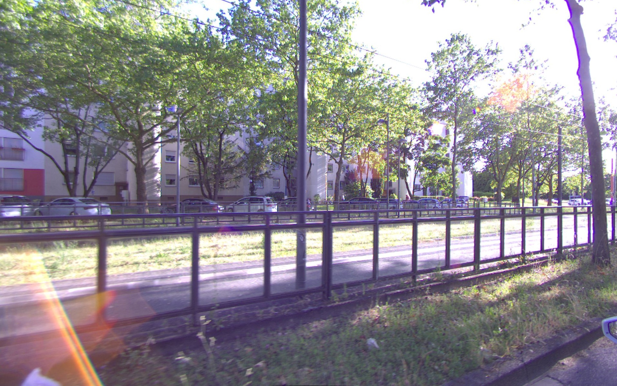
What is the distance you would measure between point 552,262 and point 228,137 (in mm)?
40823

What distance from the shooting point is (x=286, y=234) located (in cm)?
1136

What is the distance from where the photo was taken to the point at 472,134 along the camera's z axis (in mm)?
37233

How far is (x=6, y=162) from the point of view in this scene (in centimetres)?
2962

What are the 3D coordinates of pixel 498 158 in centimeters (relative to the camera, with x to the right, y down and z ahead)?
(2571, -489, 4327)

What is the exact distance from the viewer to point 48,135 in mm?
26484

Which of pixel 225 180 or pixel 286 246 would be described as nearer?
pixel 286 246

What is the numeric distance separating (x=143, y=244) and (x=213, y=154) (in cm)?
3122

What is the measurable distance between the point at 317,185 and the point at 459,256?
4065 cm

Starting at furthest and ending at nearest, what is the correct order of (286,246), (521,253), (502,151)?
(502,151) → (286,246) → (521,253)

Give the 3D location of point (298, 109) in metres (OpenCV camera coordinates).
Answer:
(-0.14, -0.92, 3.54)

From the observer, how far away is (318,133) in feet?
101

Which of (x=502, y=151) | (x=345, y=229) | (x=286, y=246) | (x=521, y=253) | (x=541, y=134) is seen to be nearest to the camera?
(x=521, y=253)

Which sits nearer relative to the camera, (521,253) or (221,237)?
(521,253)

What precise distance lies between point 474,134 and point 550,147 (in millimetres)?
9780

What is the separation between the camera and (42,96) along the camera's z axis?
17.8 metres

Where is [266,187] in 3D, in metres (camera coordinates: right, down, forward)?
(-6.46, -1.17, 45.95)

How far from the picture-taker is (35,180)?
3081 centimetres

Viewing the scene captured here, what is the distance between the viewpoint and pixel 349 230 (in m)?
13.0

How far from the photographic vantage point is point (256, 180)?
4556 centimetres

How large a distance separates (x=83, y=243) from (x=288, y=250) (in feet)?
20.0

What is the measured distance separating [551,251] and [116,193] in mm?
38789

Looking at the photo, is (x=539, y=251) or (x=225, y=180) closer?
(x=539, y=251)
